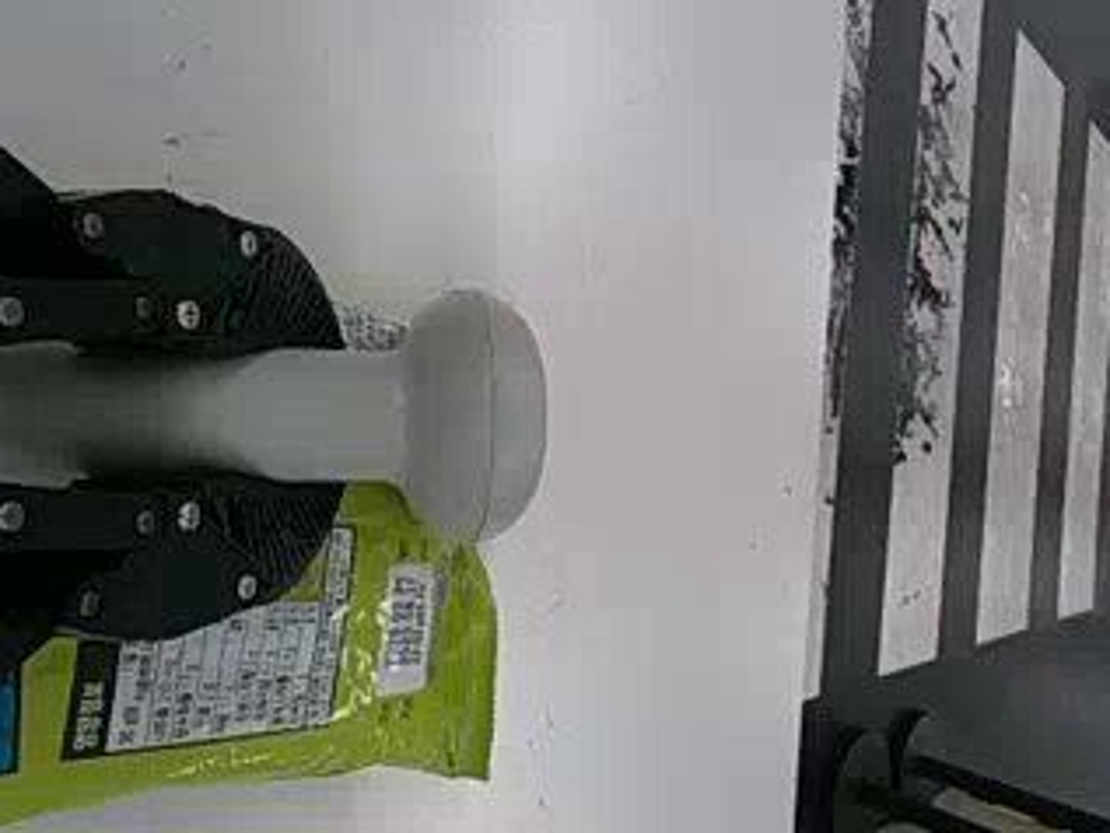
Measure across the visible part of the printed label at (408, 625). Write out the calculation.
Actual span ≈ 3.9 cm
Edge pixels: (402, 689), (414, 564)
Span in the image = √((414 - 402)² + (689 - 564)²) = 126 px
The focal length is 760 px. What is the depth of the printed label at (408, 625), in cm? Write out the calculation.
Depth = focal length · actual span / span in the image = 760 · 3.9 / 126 = 23.5 cm
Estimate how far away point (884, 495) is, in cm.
216.8
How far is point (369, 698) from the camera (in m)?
0.230
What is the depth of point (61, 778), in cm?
17.7
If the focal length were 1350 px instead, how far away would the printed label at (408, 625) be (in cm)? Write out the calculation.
Depth = focal length · actual span / span in the image = 1350 · 3.9 / 126 = 41.8 cm
